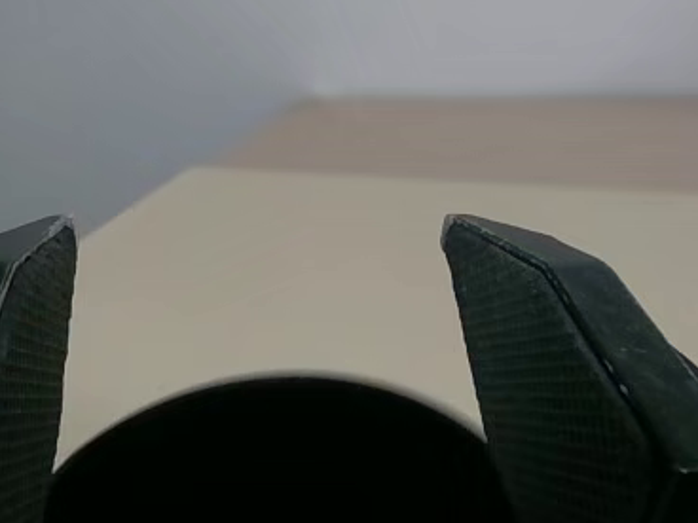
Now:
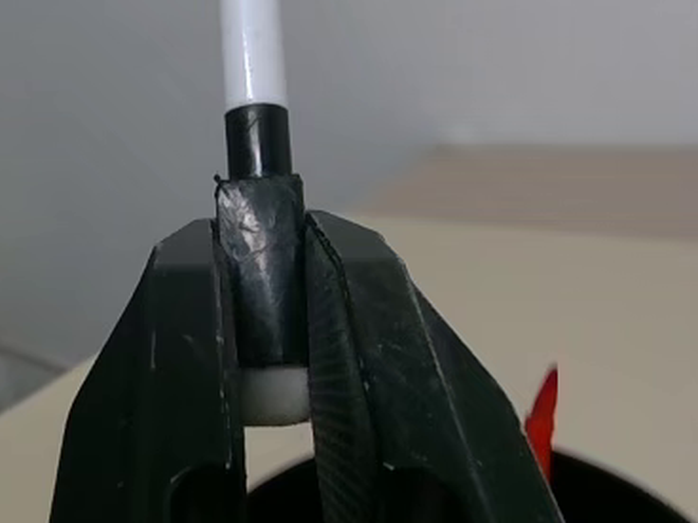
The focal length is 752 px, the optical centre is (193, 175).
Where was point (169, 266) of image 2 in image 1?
on the gripper
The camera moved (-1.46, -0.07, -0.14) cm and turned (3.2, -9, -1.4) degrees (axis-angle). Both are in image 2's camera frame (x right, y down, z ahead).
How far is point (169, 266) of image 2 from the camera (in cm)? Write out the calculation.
Match in image 1: it moves with the camera, so can't triangulate
Estimated depth: about 8.3 cm
